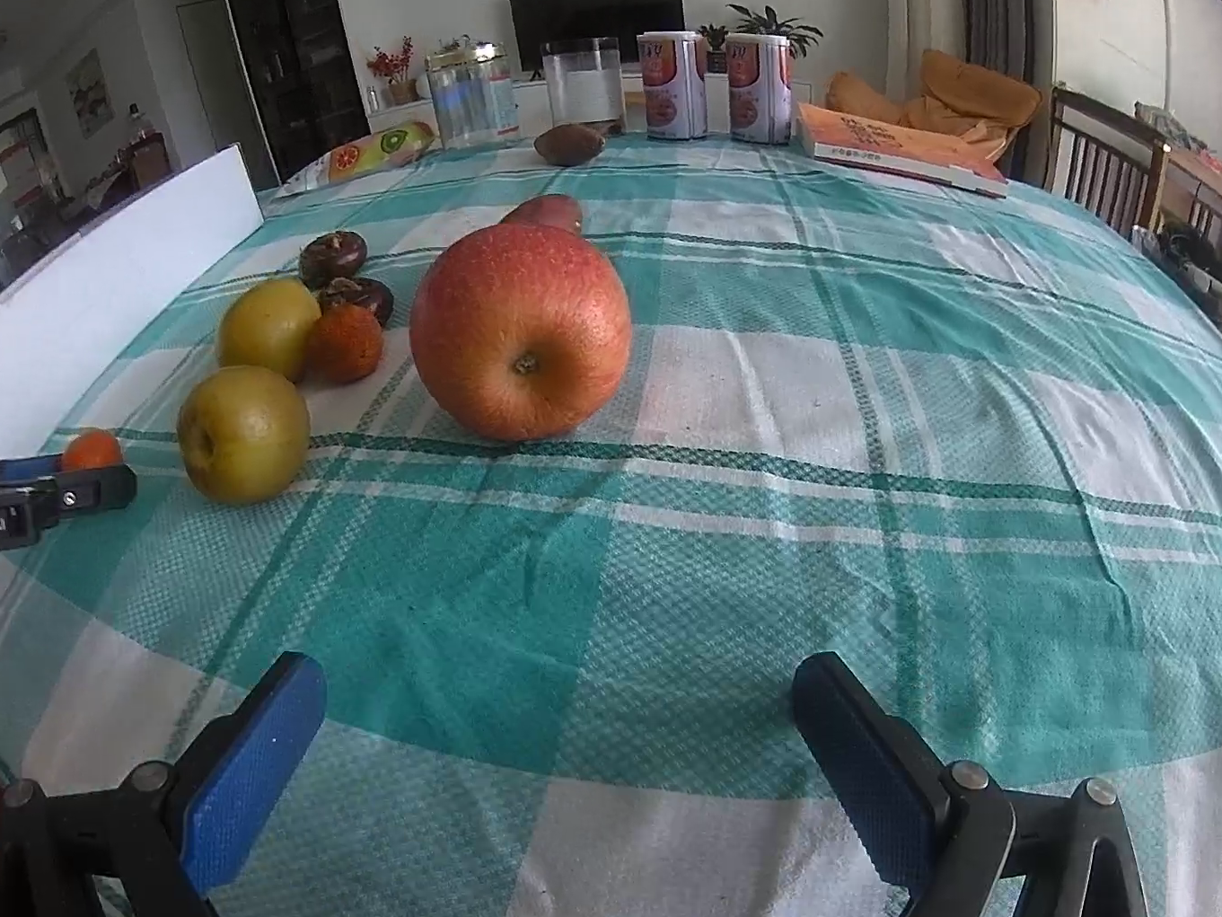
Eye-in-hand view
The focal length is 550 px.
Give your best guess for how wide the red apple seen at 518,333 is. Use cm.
The red apple seen at 518,333: about 6.3 centimetres.
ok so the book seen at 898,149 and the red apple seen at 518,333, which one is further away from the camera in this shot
The more distant is the book.
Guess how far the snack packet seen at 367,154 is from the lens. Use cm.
Roughly 51.0 centimetres.
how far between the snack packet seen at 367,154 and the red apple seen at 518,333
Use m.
roughly 0.546 metres
